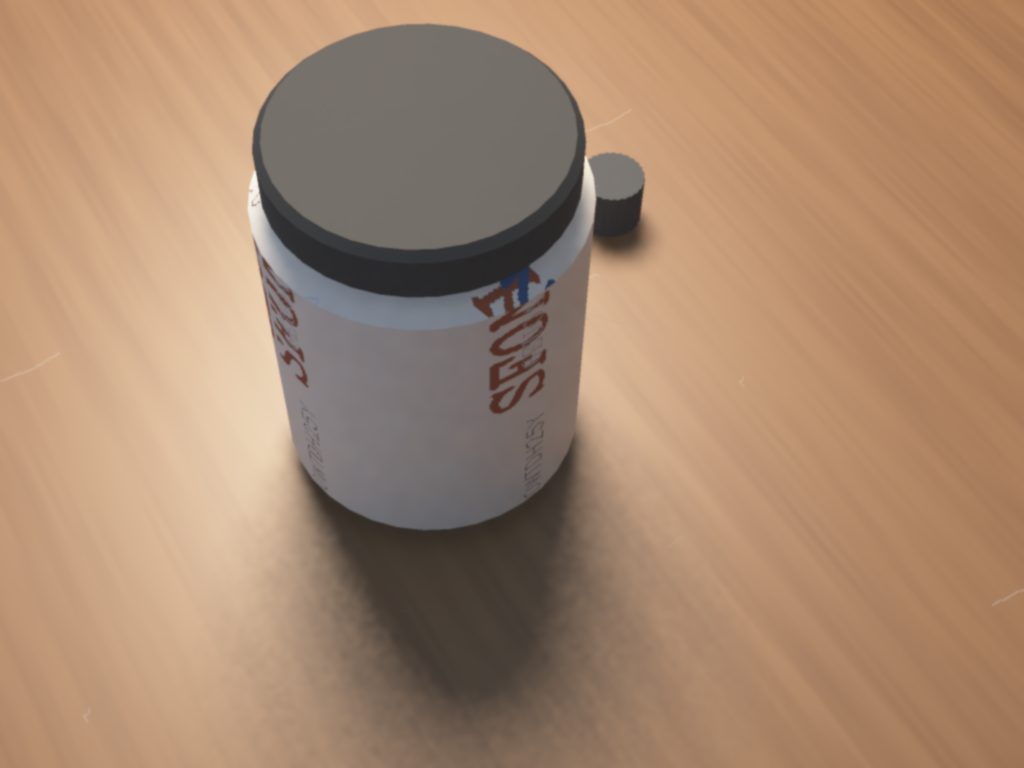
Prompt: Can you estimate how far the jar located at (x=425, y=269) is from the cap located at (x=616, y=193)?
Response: 14.7 centimetres

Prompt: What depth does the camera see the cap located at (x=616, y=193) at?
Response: 43.5 centimetres

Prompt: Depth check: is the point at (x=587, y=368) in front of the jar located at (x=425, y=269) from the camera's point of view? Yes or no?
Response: no

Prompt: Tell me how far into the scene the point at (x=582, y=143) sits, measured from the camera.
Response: 31.8 centimetres

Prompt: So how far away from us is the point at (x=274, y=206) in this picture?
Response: 30.7 centimetres

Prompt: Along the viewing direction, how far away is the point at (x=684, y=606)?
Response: 37.5 centimetres

